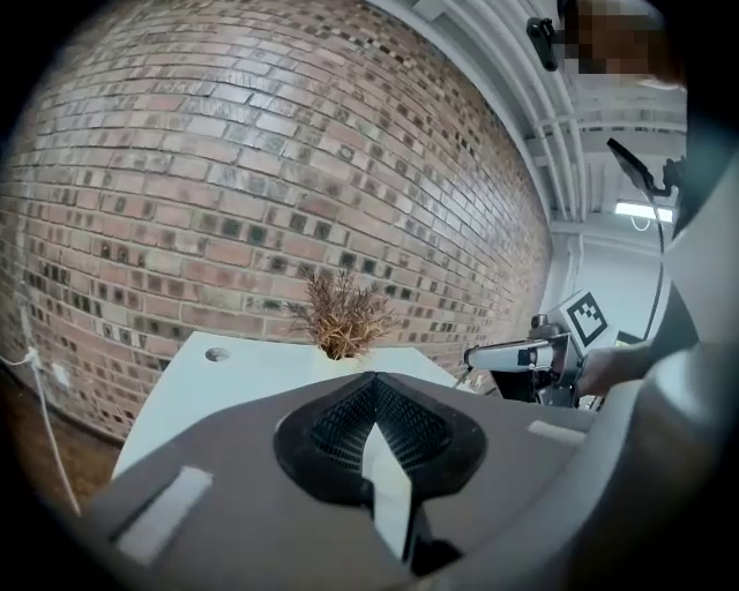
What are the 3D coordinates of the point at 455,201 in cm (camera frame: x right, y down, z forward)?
(37.1, -40.1, 67.4)

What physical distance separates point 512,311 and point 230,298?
6.431 ft

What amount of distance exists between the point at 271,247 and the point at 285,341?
0.887 ft

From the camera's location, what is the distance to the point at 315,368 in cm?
36.0

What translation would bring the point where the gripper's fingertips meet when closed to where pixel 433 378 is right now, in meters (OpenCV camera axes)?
(0.204, 0.239, 0.428)

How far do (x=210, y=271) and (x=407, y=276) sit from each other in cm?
61.1

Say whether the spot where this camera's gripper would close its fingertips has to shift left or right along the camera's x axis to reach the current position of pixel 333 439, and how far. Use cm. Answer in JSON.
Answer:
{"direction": "left", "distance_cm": 2.4}

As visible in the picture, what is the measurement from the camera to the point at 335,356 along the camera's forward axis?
1.148ft

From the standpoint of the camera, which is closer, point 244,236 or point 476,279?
point 244,236

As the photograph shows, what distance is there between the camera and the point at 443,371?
1.985ft

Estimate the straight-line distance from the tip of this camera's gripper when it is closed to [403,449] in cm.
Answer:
4.9

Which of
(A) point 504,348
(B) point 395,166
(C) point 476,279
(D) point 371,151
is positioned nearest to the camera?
(A) point 504,348

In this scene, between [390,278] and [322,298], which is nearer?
[322,298]

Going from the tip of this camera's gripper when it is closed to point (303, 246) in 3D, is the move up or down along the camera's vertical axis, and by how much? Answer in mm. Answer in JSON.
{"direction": "up", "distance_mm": 176}

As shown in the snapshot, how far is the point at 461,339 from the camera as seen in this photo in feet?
3.184

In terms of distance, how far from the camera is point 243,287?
392 mm

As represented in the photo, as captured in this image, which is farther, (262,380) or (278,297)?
(278,297)

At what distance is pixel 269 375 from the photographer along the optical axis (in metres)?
0.329

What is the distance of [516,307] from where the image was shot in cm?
143.1

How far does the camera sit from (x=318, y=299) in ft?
1.066

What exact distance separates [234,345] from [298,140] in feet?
1.853

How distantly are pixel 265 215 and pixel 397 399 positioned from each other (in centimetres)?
47.7

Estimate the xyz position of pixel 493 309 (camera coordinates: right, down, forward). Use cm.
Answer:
(89.2, 13.0, 111.6)

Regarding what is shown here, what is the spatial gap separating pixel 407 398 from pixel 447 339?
932mm

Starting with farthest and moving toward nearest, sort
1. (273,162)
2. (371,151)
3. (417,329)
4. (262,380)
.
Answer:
(417,329)
(371,151)
(273,162)
(262,380)

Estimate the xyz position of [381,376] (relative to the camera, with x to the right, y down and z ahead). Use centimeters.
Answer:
(0.6, 5.1, 9.8)

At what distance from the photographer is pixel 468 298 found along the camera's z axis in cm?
89.2
